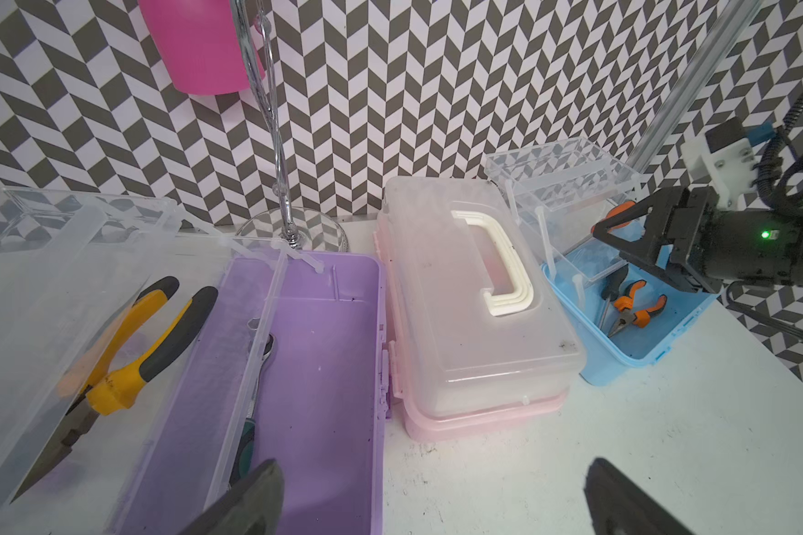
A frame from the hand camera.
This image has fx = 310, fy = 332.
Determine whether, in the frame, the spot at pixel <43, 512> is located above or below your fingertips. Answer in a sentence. In the frame, the spot at pixel <43, 512> is below the fingertips.
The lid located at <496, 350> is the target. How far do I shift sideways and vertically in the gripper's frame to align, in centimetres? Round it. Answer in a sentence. Go 7 centimeters right and 7 centimeters down.
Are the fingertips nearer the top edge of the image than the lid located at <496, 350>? No.
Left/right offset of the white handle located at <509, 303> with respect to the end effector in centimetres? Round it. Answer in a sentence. My estimate is 9 centimeters right.
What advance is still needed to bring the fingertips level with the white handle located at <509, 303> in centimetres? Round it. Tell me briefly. Approx. 19 centimeters.
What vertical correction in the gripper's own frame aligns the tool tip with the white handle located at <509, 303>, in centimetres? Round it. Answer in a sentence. You'd move 5 centimeters down.
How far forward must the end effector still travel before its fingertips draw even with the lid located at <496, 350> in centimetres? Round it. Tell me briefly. 14 centimeters along the approach axis.
